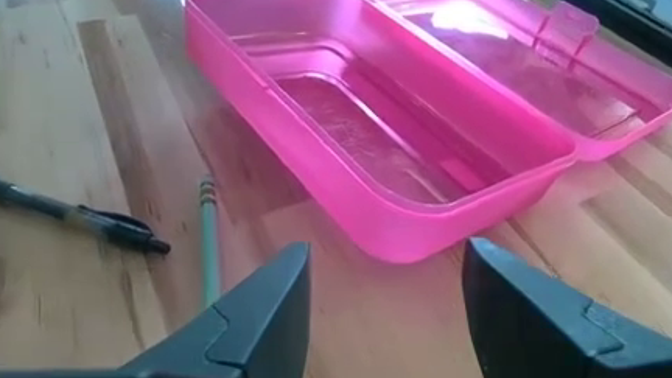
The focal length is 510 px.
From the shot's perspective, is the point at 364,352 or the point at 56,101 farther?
the point at 56,101

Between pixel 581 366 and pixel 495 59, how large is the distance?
34.1 centimetres

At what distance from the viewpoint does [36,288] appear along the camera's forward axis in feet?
0.708

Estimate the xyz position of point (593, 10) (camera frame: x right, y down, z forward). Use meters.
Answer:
(0.231, -0.161, 0.445)

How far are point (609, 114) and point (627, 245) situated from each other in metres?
0.115

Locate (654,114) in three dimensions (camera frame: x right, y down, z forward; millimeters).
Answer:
(215, -51, 337)

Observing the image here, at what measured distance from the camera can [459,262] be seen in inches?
9.59

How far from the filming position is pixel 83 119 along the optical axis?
11.55 inches

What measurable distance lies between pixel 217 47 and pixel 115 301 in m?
0.135

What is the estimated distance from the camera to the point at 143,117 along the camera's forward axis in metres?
0.298

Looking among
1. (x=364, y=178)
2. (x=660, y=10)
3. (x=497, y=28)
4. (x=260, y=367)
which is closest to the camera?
(x=260, y=367)

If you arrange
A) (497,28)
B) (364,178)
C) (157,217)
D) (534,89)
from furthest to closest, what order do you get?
(497,28) → (534,89) → (157,217) → (364,178)

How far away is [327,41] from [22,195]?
0.224 meters

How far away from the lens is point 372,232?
0.706ft

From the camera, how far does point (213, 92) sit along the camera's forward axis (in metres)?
0.320

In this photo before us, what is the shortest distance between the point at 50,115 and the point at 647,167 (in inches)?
14.03

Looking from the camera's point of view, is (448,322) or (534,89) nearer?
(448,322)

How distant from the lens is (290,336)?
82mm

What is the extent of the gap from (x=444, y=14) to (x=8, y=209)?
0.335 m

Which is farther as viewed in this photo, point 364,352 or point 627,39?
point 627,39

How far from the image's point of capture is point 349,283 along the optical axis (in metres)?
0.230

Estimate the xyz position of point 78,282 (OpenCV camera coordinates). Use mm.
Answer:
(-111, 40, 220)

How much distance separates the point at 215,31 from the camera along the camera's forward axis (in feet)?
0.858
